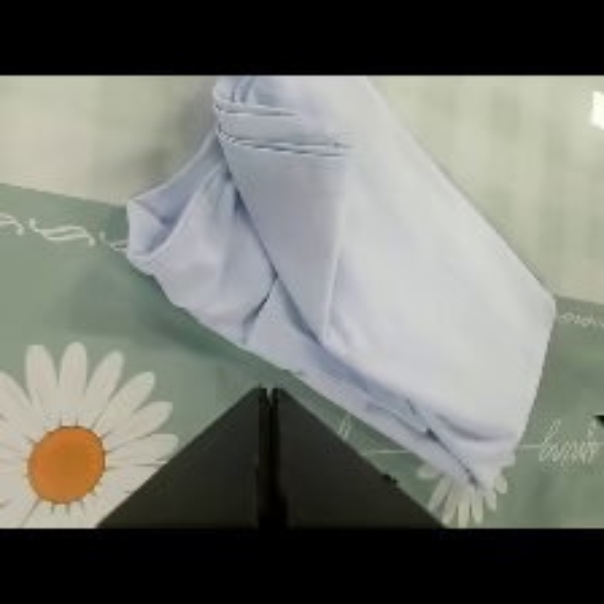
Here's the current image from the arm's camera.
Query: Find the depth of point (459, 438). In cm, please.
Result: Approx. 47.3 cm.
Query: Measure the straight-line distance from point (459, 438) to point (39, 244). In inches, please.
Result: Approx. 12.6 in.
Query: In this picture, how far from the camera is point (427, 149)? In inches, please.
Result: Approx. 18.6 in.
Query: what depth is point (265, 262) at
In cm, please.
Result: Approx. 39.0 cm.
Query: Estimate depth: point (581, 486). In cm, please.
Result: Approx. 59.8 cm.
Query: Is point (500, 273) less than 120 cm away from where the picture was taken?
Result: Yes.
